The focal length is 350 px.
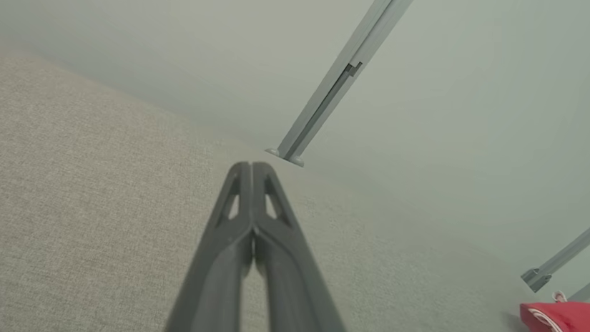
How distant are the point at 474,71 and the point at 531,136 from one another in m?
0.278

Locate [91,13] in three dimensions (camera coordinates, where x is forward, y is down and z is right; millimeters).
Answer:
(581, -278, -368)

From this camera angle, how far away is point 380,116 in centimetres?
83.3

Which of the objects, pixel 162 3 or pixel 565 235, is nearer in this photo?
pixel 162 3

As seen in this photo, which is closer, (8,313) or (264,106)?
(8,313)

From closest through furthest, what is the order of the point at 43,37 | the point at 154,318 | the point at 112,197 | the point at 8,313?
the point at 8,313
the point at 154,318
the point at 112,197
the point at 43,37

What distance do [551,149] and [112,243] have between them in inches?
43.29

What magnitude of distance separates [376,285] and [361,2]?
0.537 metres

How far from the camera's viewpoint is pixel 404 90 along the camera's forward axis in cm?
80.6

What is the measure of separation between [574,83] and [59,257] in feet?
3.556

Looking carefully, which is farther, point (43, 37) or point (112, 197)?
point (43, 37)

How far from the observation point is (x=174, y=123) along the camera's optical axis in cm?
41.4

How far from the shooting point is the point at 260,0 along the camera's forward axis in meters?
0.633

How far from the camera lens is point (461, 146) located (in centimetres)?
91.7

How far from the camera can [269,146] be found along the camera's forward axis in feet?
2.649

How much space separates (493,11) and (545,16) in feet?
0.415

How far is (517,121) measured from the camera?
903 mm

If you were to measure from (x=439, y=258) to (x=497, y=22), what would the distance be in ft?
1.781

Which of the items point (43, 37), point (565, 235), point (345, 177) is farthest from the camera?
point (565, 235)

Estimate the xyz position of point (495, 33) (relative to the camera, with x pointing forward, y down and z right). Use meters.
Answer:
(0.768, -0.285, 0.432)

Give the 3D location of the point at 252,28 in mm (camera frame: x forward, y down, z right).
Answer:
(658, -268, -80)

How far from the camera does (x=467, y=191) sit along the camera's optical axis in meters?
1.007

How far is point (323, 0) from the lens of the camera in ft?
2.156
